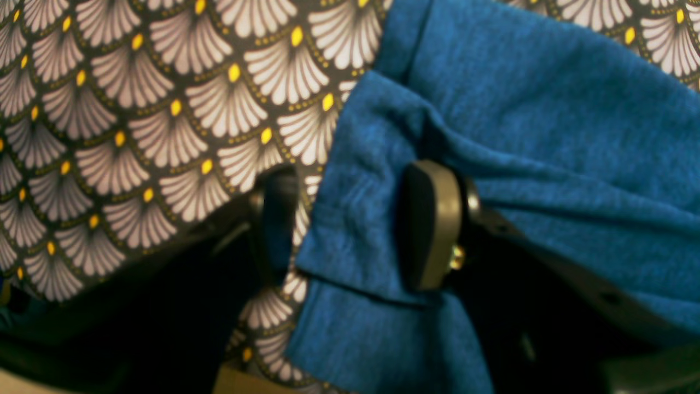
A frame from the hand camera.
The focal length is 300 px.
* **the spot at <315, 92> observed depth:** 5in.
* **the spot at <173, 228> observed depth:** 5in.
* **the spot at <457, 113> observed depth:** 4in.
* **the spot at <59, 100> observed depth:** 5in.
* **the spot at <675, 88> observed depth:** 4in.
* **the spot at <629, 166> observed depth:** 4in.
